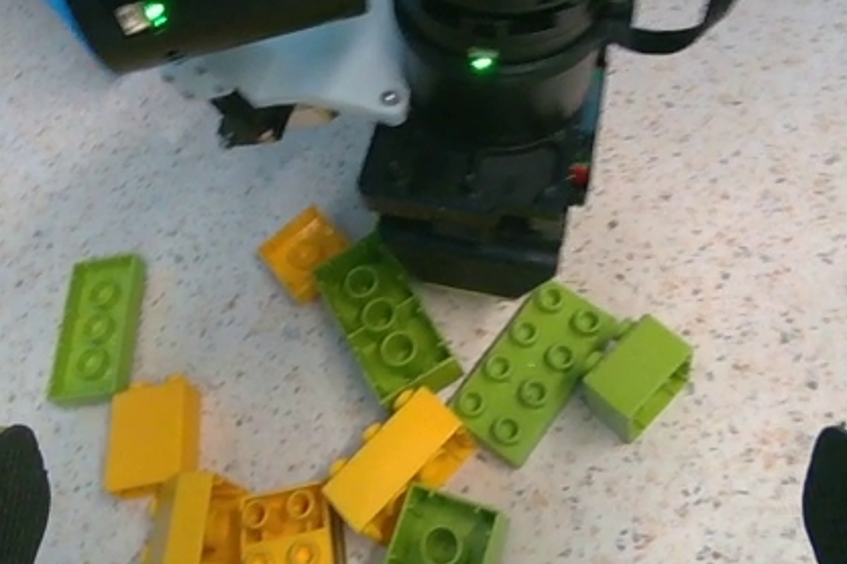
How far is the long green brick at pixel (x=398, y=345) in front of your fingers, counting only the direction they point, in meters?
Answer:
~0.167 meters
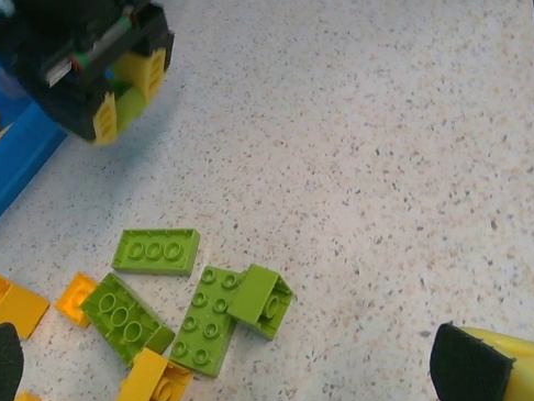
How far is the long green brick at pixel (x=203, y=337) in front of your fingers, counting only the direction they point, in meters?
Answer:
~0.123 meters
